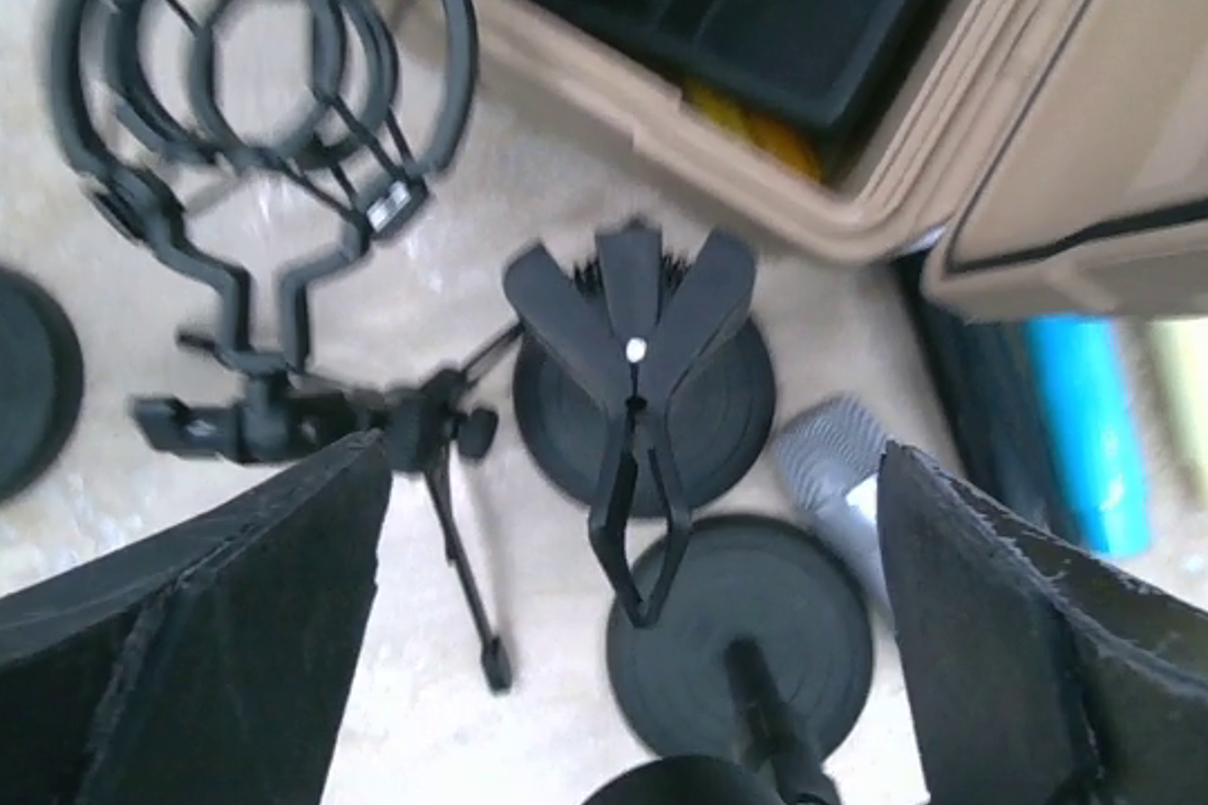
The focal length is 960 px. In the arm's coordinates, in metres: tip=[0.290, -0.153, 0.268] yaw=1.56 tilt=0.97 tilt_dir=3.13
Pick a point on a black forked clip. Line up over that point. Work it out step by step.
Black forked clip: pixel (627, 352)
Where the gripper would land: (639, 452)
Error right in the image ≈ -0.002 m
Error up in the image ≈ 0.018 m
Image right, in the arm's axes = (cos(yaw), sin(yaw)) = (cos(1.56), sin(1.56)) = (0.011, 1.000)
Image up, in the arm's axes = (-sin(yaw), cos(yaw)) = (-1.000, 0.011)
Move = error right × image right + error up × image up = -0.002 × (0.011, 1.000) + 0.018 × (-1.000, 0.011) = (-0.018, -0.002) m
Target = tip + move = (0.290, -0.153) + (-0.018, -0.002) = (0.272, -0.155) m
Length of the move = √((-0.018)² + (-0.002)²) = 0.018 m
Lined up to begin with (within 0.02 m)? 0.018 < 0.02, so yes
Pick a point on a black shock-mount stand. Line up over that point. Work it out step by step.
Black shock-mount stand: pixel (345, 155)
Where the gripper would land: (639, 452)
Error right in the image ≈ -0.068 m
Error up in the image ≈ 0.064 m
Image right, in the arm's axes = (cos(yaw), sin(yaw)) = (cos(1.56), sin(1.56)) = (0.011, 1.000)
Image up, in the arm's axes = (-sin(yaw), cos(yaw)) = (-1.000, 0.011)
Move = error right × image right + error up × image up = -0.068 × (0.011, 1.000) + 0.064 × (-1.000, 0.011) = (-0.065, -0.067) m
Target = tip + move = (0.290, -0.153) + (-0.065, -0.067) = (0.225, -0.220) m
Length of the move = √((-0.065)² + (-0.067)²) = 0.093 m
Lined up to begin with (within 0.02 m)? 0.093 ≥ 0.02, so no
